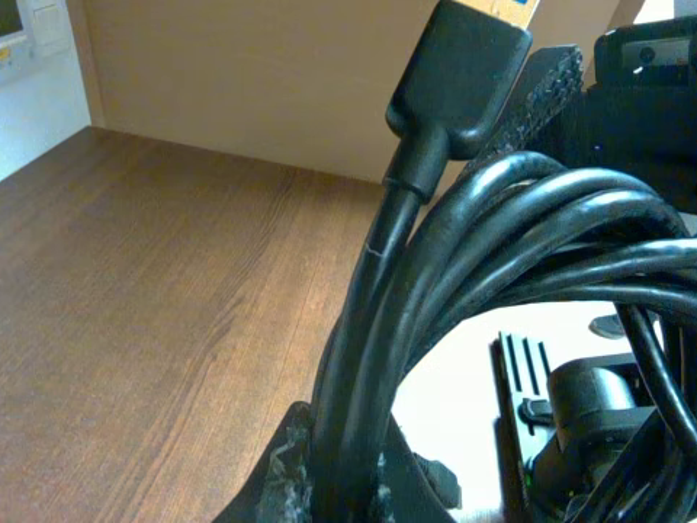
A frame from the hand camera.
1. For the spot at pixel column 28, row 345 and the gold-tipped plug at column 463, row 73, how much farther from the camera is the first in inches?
16.4 in.
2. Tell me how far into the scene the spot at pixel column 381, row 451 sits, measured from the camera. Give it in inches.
2.9 in.
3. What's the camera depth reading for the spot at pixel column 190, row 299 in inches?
22.7 in.
